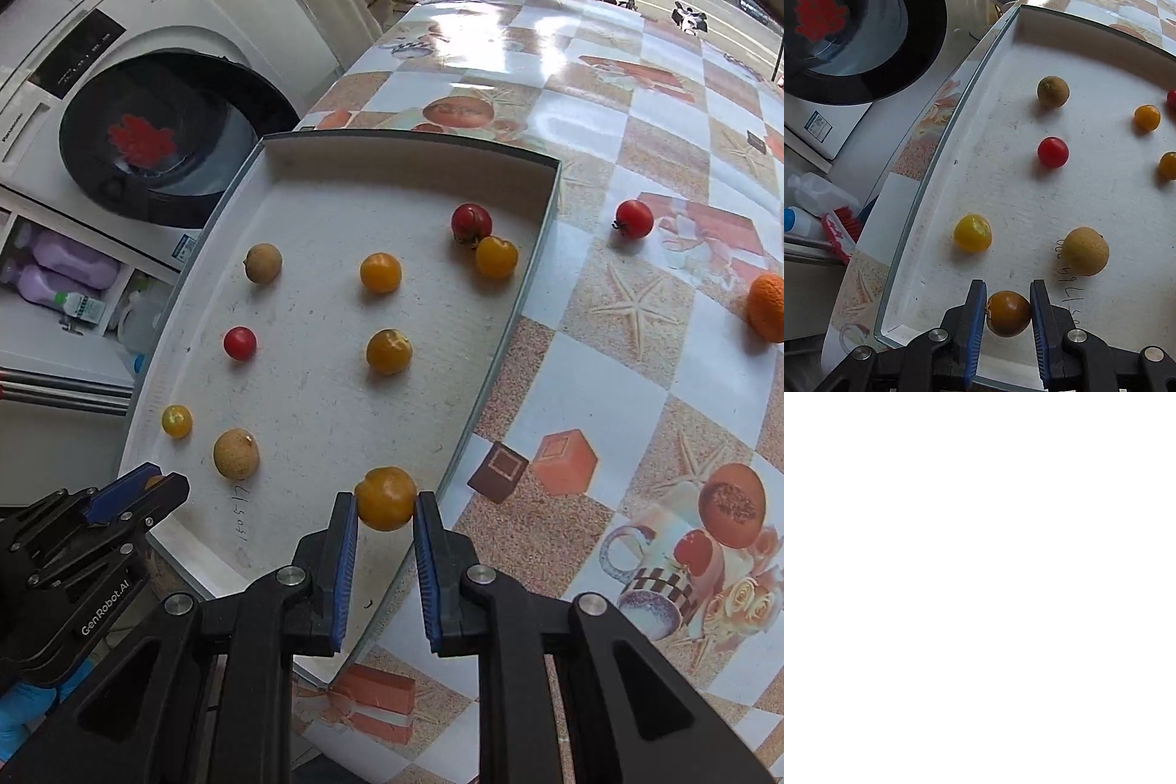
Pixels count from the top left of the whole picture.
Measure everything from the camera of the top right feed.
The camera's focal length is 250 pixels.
Question: Distance of the white tray at pixel (x=985, y=167) from the lens? Answer in metres.
Answer: 0.172

Question: Can you tell how far the dark orange tomato at pixel (x=1009, y=313) is from the camera? Answer in metres.
Answer: 0.108

Question: Please compute the straight-line distance between the dark orange tomato at pixel (x=1009, y=313) and the white tray at pixel (x=985, y=167). Answer in metres.
Answer: 0.098

Question: What's the depth to the surface at (x=905, y=176)? Answer in metres.
Answer: 0.182

Question: distance from camera to the surface at (x=912, y=369)? Answer in metres.
Answer: 0.060

Question: camera distance: the surface at (x=1021, y=336) less than the surface at (x=878, y=220)?
Answer: yes

Question: Is the surface at (x=1059, y=48) nearer than 0.31 metres to the camera or not?
Answer: yes

Question: Range to the surface at (x=842, y=220)? Answer in metres.
Answer: 0.611

